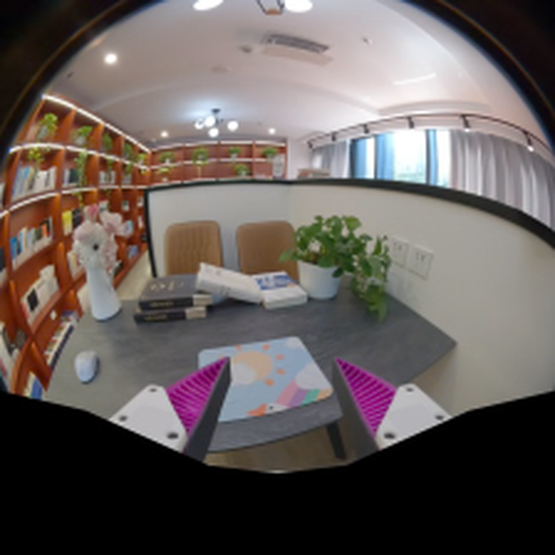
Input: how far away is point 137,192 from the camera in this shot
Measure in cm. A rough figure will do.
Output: ~314 centimeters
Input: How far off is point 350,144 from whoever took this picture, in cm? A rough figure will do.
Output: ~329 centimeters
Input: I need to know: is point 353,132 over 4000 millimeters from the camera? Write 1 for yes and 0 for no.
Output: 0
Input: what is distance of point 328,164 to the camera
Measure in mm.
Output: ~3915 millimeters
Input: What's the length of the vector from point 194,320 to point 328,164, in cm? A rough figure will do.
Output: ~429 centimeters
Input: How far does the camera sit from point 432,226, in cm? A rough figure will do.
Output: ~54 centimeters
